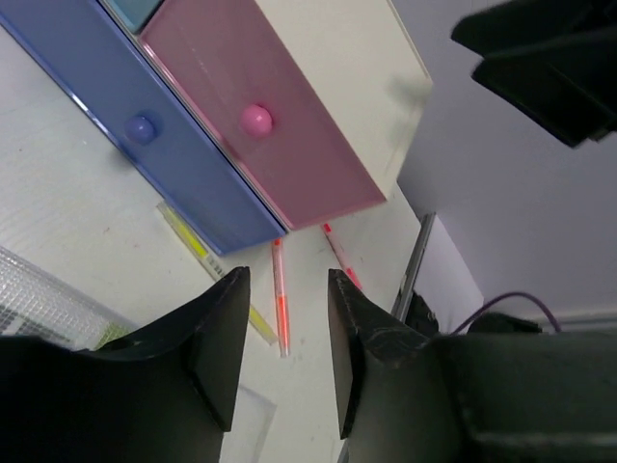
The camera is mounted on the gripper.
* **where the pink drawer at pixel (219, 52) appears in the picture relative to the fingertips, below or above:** Above.
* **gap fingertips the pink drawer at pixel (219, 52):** 126mm.
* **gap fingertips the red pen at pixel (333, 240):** 287mm.
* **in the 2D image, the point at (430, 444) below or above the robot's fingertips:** Below.
